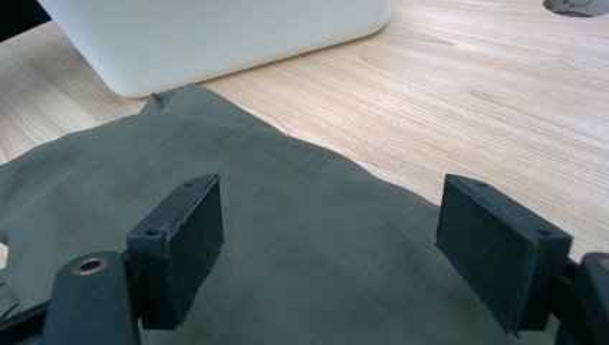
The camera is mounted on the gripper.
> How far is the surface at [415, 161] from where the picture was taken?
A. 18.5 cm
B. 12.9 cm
A
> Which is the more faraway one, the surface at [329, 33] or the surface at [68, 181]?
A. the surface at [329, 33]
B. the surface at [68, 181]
A
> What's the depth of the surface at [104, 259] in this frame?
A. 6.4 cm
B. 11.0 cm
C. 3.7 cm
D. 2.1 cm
A
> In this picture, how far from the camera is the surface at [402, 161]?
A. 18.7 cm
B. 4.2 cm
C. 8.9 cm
A
